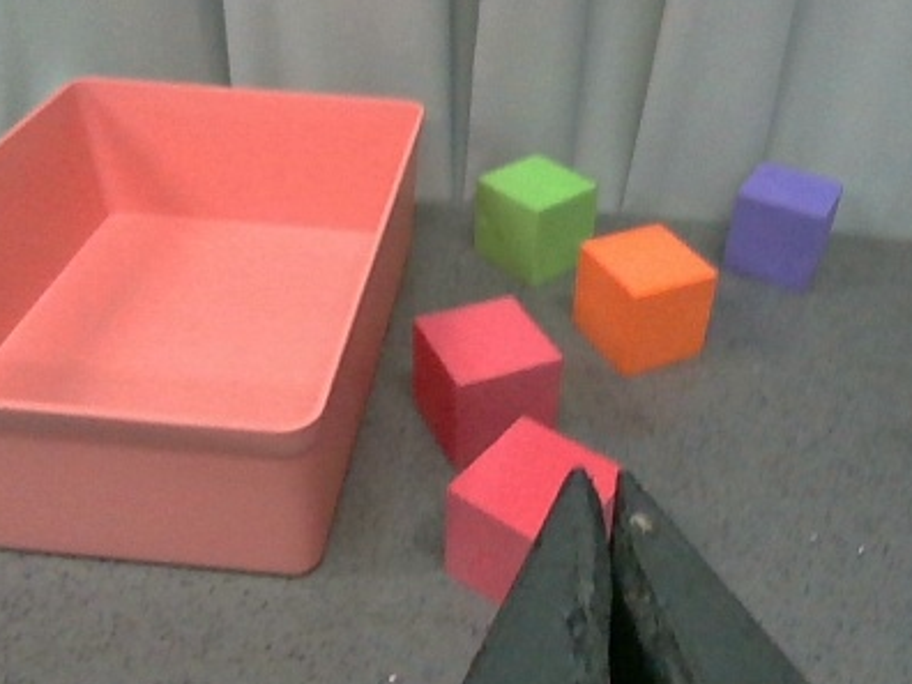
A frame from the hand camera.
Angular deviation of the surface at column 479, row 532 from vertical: 1 degree
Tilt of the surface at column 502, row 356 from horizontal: 2 degrees
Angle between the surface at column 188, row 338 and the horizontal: 1 degree
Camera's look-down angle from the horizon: 37 degrees
